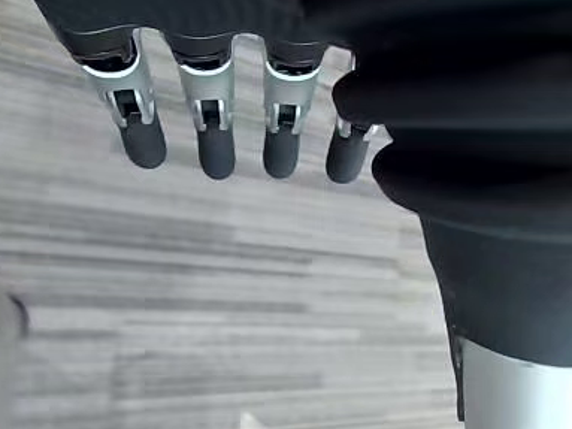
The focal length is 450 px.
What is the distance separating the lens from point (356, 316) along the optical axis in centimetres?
71.4

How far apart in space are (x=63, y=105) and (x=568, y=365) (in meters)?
0.55

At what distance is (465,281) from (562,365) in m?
0.03

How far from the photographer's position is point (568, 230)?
6.0cm

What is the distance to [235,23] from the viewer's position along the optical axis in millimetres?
90

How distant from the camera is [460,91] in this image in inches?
2.42

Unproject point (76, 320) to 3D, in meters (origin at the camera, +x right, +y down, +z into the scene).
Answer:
(-0.239, 0.121, 0.490)

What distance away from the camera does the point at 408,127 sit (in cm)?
7.4

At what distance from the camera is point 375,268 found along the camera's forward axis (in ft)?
2.45

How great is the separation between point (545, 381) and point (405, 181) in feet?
0.19

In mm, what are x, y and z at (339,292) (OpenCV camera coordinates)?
(83, 122, 703)

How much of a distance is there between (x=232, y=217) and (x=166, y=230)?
0.316ft

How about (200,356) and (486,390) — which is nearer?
(486,390)

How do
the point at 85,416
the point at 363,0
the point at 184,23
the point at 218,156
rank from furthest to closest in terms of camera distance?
the point at 85,416 > the point at 218,156 > the point at 184,23 > the point at 363,0

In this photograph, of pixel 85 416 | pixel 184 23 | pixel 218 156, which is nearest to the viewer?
pixel 184 23

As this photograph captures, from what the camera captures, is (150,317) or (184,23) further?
(150,317)

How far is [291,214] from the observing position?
2.208ft

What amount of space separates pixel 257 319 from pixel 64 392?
0.854ft

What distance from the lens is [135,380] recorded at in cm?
51.6

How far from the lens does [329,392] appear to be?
2.196 ft

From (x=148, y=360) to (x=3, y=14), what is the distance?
1.385 feet

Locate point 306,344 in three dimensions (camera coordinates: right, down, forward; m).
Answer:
(0.031, 0.194, 0.658)

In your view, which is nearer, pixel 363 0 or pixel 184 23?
pixel 363 0
